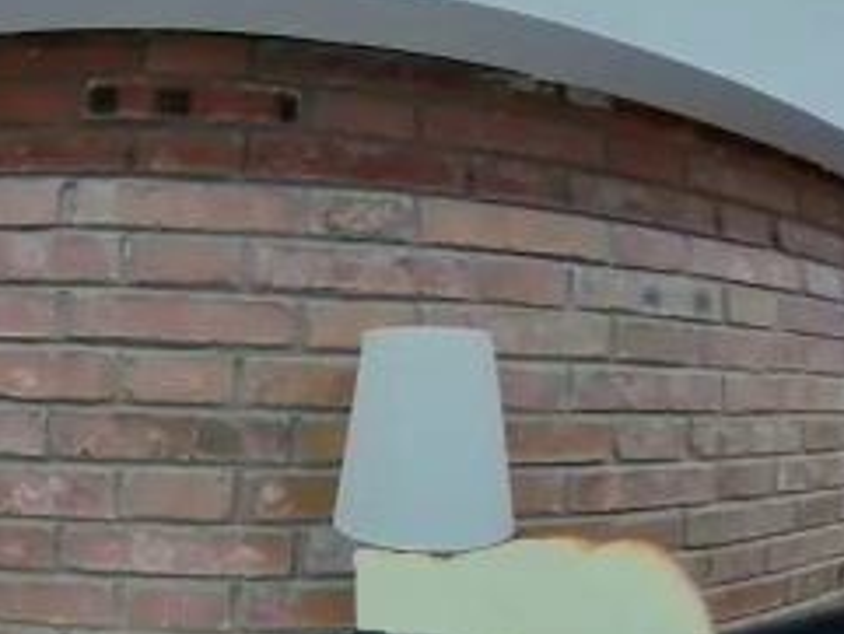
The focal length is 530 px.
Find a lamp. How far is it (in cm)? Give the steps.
Position in the image: (422, 467)
Opposite edges: (348, 441), (502, 441)
Size in the image = 502 − 348 = 154 px
Actual size ≈ 12.4 cm
Distance from the camera = focal length × actual size ÷ size in the image = 530 × 12.4 ÷ 154 = 42.7 cm
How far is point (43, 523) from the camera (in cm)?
47.4
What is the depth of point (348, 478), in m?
0.432
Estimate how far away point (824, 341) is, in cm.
64.8
